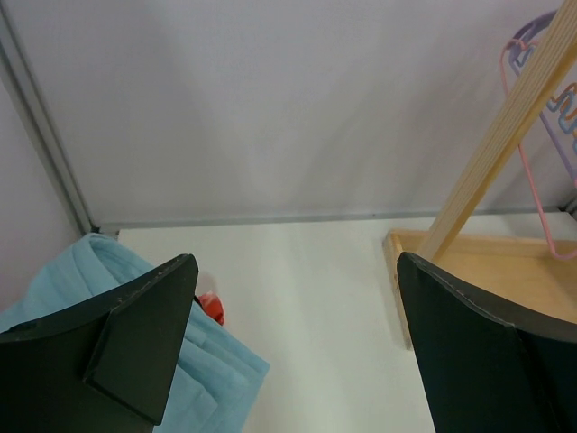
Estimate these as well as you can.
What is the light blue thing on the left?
It is a piece of light blue cloth.

what is distance between the spot @ (87, 271) and the point at (292, 87)
Use a full sentence.
The segment joining the spot @ (87, 271) and the point at (292, 87) has a length of 404mm.

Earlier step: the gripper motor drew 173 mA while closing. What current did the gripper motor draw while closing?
It drew 173 mA.

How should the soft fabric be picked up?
Pinch a raised fold and lift gently.

Can you tell if the point at (464, 161) is closer to the camera than the point at (41, 187)? Reply YES or NO.
NO.

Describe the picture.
Two black gripper fingers reach over a white surface with a blue cloth and a small red object on the left, and a wooden frame with pink and purple cords or hangers on the right.

